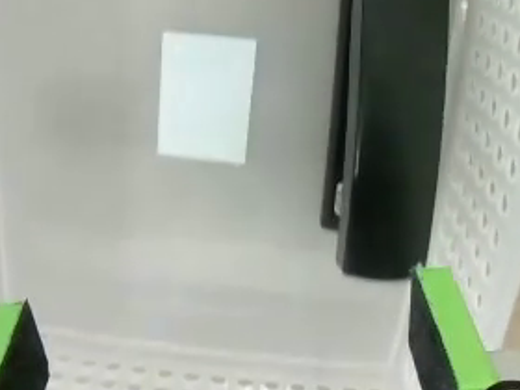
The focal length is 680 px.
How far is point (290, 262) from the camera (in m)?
0.278
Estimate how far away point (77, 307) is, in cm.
30.1
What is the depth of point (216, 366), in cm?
28.9
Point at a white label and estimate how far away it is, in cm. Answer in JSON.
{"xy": [205, 84], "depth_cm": 25.8}
